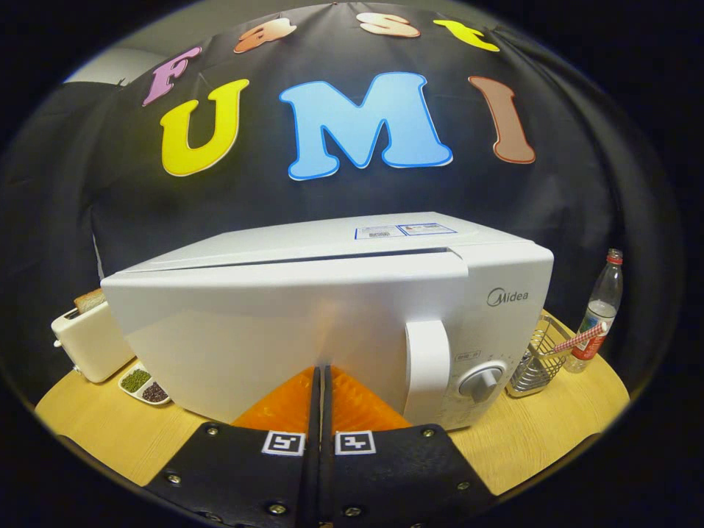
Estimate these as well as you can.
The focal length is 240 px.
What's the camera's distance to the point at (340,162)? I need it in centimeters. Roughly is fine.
Somewhere near 46 cm.
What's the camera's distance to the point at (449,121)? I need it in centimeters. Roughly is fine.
Somewhere near 40 cm.
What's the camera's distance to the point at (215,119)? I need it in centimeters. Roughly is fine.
Somewhere near 43 cm.
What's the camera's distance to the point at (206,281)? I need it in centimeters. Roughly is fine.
Somewhere near 12 cm.
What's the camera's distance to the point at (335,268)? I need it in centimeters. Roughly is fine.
Somewhere near 12 cm.
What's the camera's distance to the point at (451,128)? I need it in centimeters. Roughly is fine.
Somewhere near 41 cm.
